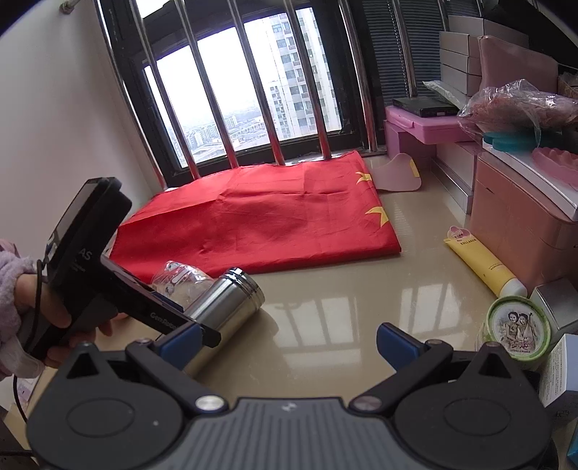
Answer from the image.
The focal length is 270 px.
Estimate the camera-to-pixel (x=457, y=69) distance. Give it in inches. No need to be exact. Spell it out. fifteen inches
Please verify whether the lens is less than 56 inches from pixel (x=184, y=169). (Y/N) Y
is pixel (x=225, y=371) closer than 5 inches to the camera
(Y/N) N
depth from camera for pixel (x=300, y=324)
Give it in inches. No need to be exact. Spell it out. twelve inches
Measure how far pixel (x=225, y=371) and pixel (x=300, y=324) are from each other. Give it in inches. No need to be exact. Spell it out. four inches
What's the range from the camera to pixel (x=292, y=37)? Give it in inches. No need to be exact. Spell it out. twenty inches
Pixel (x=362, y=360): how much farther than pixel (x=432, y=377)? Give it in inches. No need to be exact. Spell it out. seven inches
